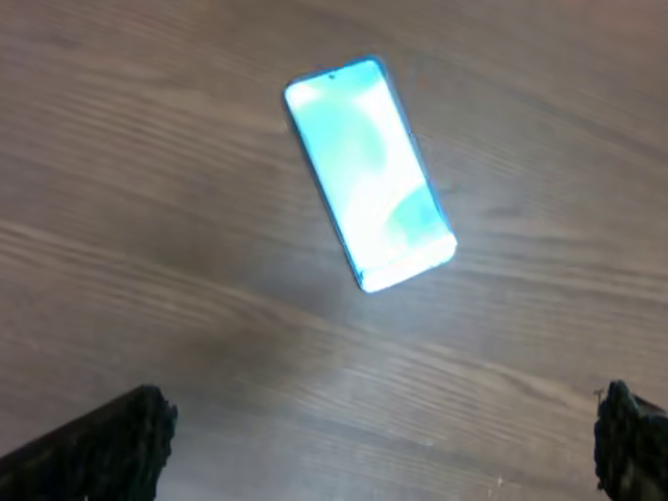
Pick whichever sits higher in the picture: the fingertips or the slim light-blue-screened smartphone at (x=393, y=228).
The slim light-blue-screened smartphone at (x=393, y=228)

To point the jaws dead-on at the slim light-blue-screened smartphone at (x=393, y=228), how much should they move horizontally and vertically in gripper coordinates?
Right by 0.3 cm / down by 5.7 cm

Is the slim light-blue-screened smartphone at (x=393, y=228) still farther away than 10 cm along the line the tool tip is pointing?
Yes

